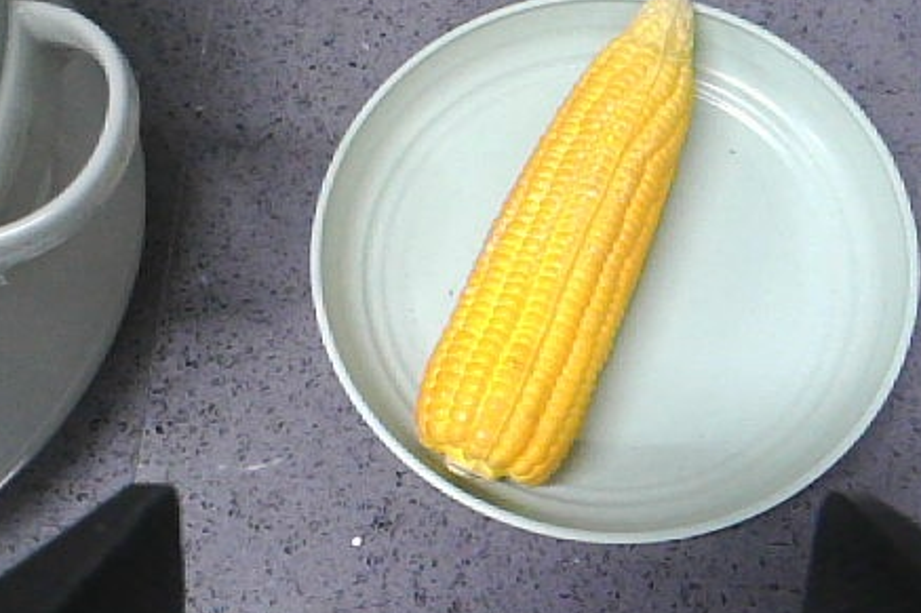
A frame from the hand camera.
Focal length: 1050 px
Report the 3D vector pointing from the gripper's fingertips to the taller cob. Axes: x right, y down, z forward. Units: millimeters. (6, -20, 185)
